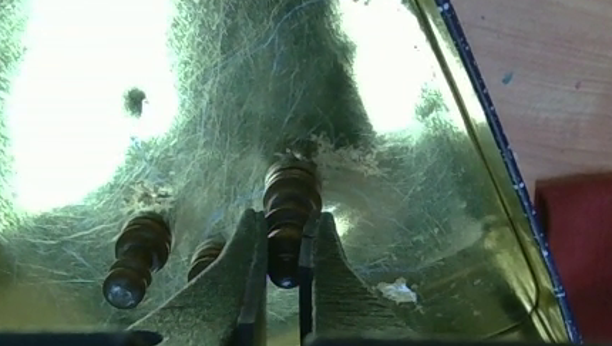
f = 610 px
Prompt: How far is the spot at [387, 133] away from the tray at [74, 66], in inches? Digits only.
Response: 3.4

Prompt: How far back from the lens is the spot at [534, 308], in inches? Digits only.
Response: 7.7

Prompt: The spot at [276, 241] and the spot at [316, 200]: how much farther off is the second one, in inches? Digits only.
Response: 2.0

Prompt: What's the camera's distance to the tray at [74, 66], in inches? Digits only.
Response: 6.4

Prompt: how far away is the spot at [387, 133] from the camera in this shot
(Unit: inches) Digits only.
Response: 6.8

